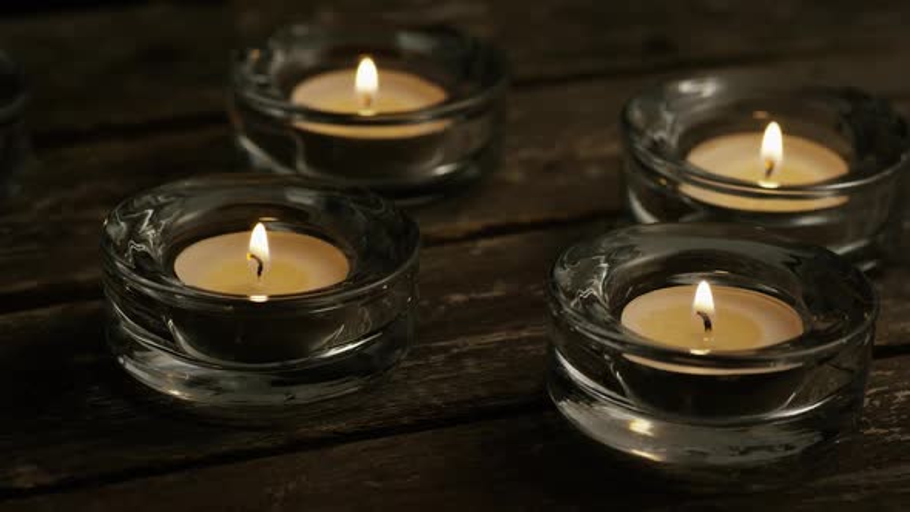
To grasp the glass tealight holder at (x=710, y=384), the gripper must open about 6 centimetres.
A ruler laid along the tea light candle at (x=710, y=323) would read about 4 centimetres.
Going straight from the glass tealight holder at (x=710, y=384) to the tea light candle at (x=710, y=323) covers 4 centimetres.
